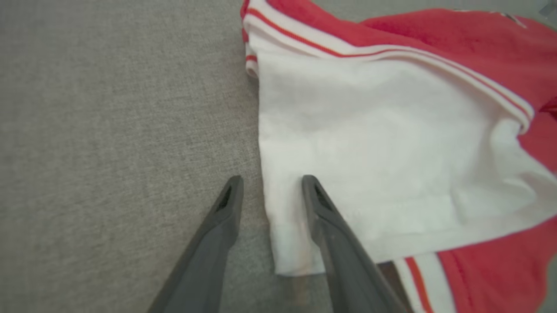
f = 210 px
From the lens, pixel (x=162, y=28) is about 0.121 m away.
From the lens, pixel (x=212, y=27) is about 0.129 m away.
From the lens, pixel (x=213, y=16) is about 0.132 m away.
From the lens, pixel (x=158, y=27) is about 0.121 m away.
From the lens, pixel (x=55, y=19) is about 0.107 m away.
